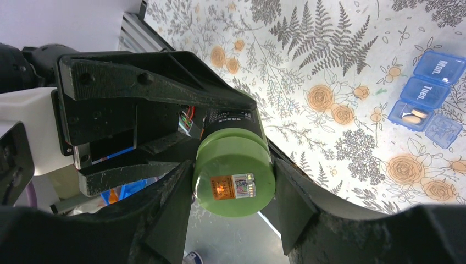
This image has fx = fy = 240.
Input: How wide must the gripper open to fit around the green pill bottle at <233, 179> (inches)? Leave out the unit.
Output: 1.7
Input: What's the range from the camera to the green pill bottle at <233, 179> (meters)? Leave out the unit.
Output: 0.132
